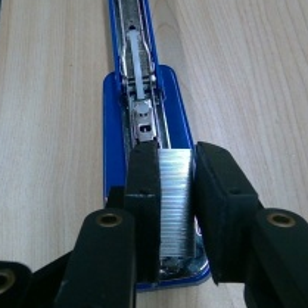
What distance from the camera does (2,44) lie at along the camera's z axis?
23.5 centimetres

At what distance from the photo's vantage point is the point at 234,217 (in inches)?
2.93

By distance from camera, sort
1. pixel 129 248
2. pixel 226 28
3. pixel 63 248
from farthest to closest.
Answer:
1. pixel 226 28
2. pixel 63 248
3. pixel 129 248

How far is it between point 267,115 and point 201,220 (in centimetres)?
13.4

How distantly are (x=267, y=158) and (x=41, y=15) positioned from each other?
0.20 meters

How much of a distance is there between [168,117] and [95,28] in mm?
100

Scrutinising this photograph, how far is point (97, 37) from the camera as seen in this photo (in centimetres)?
23.4

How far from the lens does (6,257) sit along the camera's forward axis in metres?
0.18

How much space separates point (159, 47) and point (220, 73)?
0.05 meters

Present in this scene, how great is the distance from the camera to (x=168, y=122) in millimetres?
190

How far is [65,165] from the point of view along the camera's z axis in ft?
0.65

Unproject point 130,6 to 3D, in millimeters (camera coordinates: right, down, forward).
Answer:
(-15, -92, 198)

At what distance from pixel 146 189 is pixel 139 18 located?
150 millimetres

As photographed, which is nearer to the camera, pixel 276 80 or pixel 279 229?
pixel 279 229

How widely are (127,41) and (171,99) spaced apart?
0.142 ft

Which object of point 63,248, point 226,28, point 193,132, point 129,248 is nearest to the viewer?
point 129,248

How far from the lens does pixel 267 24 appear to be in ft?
0.76

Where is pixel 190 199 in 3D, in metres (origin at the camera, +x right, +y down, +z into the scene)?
(0.011, 0.014, 0.097)

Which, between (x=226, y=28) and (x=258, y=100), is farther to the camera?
(x=226, y=28)

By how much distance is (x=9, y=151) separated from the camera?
0.20m

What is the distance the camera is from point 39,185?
194 millimetres

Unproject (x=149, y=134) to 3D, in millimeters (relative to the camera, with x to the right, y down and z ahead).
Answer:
(-2, -10, 168)
